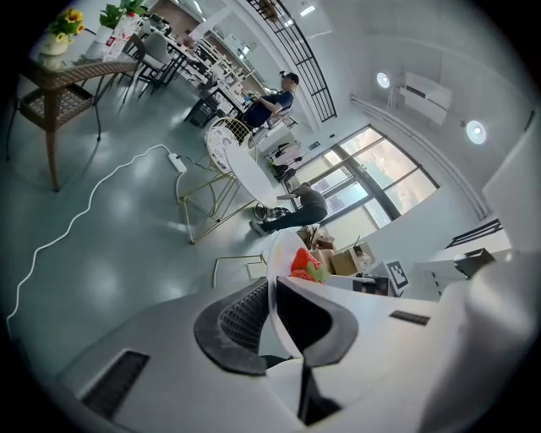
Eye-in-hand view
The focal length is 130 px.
the spot at pixel (210, 145) z-depth: 2.6ft
more distant: the spot at pixel (315, 246) or the spot at pixel (199, 138): the spot at pixel (315, 246)
foreground pick, the spot at pixel (172, 131) vs the spot at pixel (385, 220): the spot at pixel (172, 131)
the spot at pixel (190, 202) distance from viewpoint: 3.4ft
the spot at pixel (357, 264) distance to camera: 7.2ft
